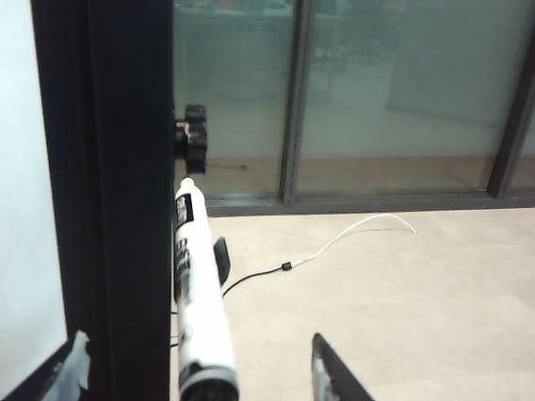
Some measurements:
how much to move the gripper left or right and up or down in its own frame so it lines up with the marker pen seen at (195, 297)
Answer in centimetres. Shift 1 centimetre to the left and 2 centimetres down.
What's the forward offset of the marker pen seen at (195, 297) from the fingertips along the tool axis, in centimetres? Roughly 3 centimetres ahead of the tips.
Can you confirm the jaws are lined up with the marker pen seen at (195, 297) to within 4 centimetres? yes
